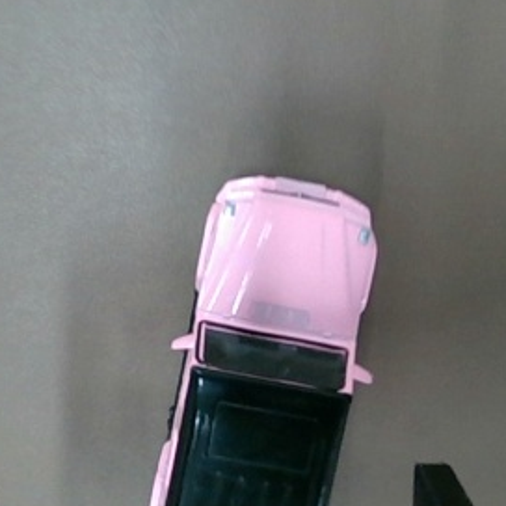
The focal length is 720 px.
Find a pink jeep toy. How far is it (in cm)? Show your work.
Pixel: (285, 268)
Edges: (179, 386), (341, 429)
Apparent size = √((341 - 179)² + (429 - 386)²) = 168 px
True size ≈ 4.3 cm
Depth = focal length · true size / apparent size = 720 · 4.3 / 168 = 18.4 cm
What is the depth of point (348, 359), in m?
0.195
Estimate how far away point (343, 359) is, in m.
0.194
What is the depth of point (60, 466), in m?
0.239
